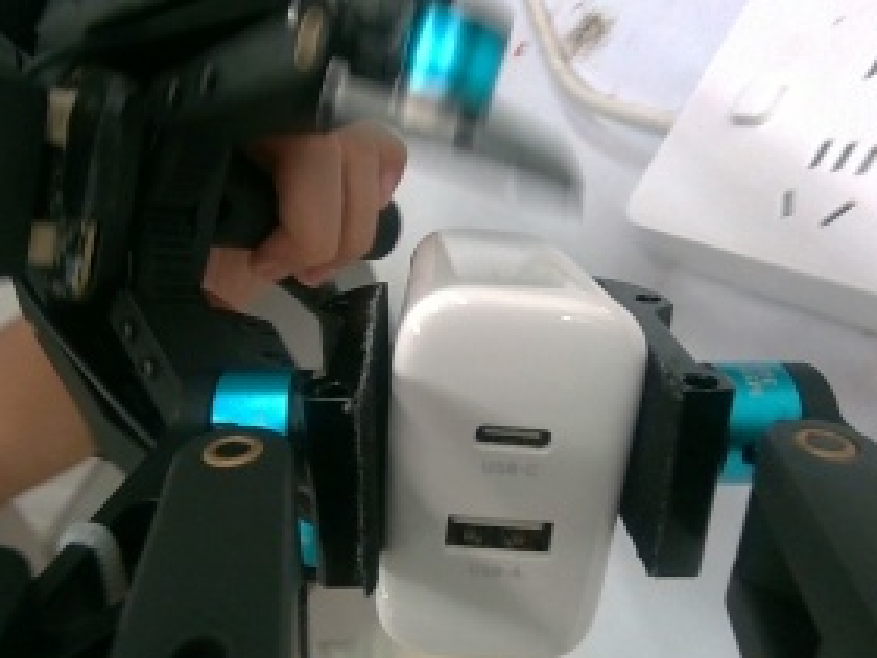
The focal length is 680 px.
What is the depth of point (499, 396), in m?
0.088
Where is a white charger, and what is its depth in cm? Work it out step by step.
Location: (521, 349)
Endpoints: (390, 429), (625, 468)
Apparent size = sqrt((625 - 390)^2 + (468 - 429)^2) = 238 px
Actual size ≈ 3.2 cm
Distance from the camera = focal length * actual size / apparent size = 680 * 3.2 / 238 = 9.1 cm
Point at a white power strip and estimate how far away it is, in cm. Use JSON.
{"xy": [872, 180], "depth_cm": 15.7}
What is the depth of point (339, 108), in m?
0.117
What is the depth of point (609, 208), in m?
0.269
